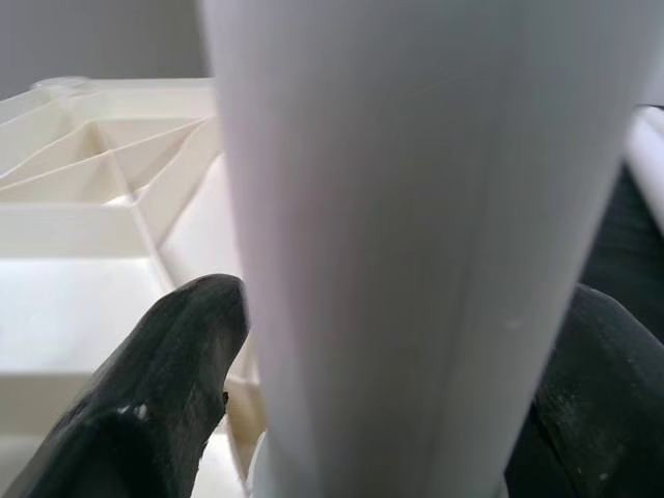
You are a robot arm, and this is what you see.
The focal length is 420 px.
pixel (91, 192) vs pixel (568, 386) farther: Pixel (91, 192).
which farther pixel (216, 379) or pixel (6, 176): Pixel (6, 176).
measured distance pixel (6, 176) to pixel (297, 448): 32.1 cm.
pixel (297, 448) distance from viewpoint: 6.9 cm.
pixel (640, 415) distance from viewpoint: 5.6 cm.
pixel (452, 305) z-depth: 6.2 cm.
